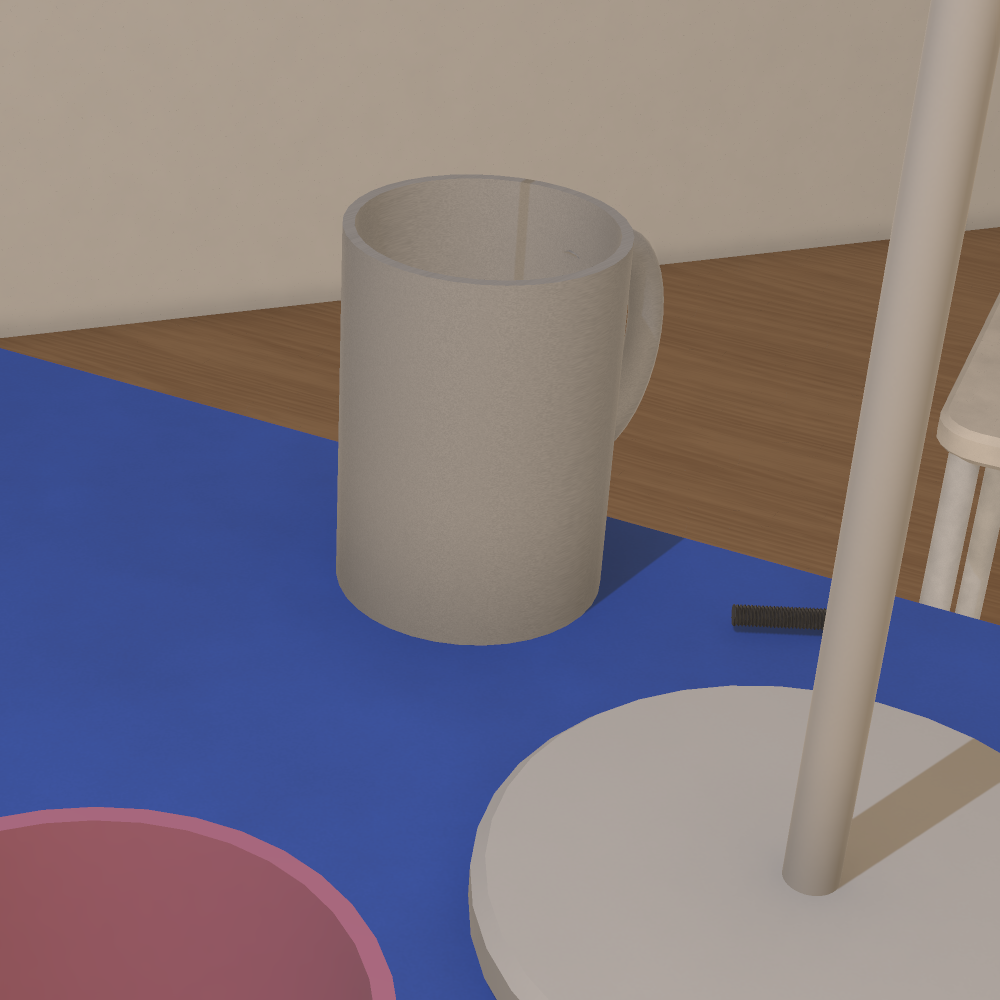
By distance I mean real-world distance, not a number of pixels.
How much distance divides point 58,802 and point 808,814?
0.547ft

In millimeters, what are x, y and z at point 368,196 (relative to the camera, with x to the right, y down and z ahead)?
(-33, -77, 489)

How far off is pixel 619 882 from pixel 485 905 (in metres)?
0.029

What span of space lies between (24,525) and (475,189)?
0.156 meters

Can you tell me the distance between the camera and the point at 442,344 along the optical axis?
454mm

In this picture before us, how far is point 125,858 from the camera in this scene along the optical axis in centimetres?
27.6

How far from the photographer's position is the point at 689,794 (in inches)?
16.72

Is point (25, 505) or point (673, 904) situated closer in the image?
point (673, 904)

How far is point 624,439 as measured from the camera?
256.7cm

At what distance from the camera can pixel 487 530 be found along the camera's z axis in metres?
0.478

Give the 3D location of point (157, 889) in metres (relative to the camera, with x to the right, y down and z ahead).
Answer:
(-0.049, 0.056, 0.278)

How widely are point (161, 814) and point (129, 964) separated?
0.028 meters

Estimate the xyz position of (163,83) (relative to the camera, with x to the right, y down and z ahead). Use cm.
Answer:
(-46.0, -57.0, 263.3)

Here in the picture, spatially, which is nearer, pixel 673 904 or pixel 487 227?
pixel 673 904

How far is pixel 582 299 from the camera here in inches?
17.92

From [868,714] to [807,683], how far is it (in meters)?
0.112

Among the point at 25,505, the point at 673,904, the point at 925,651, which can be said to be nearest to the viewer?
the point at 673,904

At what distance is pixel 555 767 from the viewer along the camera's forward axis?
1.411 ft

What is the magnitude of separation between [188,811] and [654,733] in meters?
0.107

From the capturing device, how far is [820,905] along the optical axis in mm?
396

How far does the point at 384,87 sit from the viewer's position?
108.70 inches

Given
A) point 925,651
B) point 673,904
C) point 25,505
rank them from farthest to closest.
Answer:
point 25,505
point 925,651
point 673,904
